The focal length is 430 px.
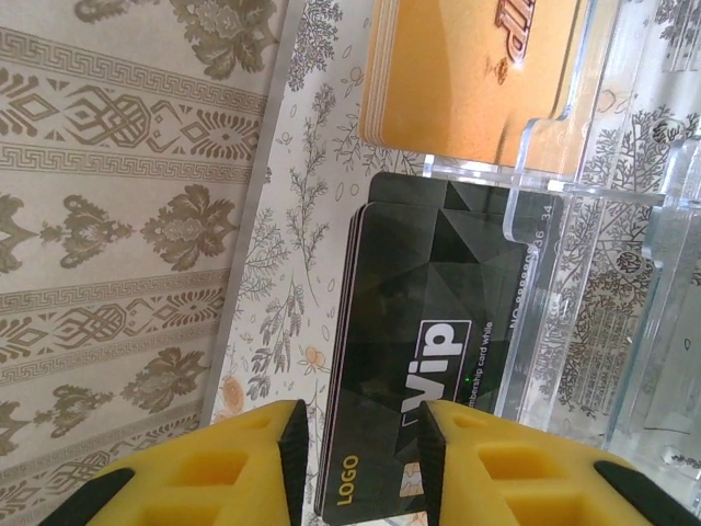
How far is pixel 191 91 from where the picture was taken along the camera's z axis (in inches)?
10.58

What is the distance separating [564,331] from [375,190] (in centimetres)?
12.7

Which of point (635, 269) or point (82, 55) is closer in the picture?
point (635, 269)

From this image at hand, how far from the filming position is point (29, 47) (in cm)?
20.4

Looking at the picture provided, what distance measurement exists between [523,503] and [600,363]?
0.137 meters

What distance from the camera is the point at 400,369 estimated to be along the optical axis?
0.349 ft

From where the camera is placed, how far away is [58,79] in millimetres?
217

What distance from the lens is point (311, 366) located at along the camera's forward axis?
0.917 ft

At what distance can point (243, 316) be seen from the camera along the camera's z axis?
1.056ft

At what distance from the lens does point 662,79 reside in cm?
15.0

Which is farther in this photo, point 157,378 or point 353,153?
point 157,378

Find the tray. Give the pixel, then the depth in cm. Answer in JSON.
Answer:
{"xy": [613, 219], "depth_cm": 16.3}

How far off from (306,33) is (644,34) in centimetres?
17.7

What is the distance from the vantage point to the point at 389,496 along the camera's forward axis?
0.381 feet

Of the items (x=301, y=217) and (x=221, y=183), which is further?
(x=221, y=183)

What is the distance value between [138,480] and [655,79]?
192 millimetres

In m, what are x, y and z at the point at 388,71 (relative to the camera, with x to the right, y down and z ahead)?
(0.007, -0.040, 0.089)

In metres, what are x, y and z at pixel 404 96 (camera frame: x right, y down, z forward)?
(0.011, -0.035, 0.090)
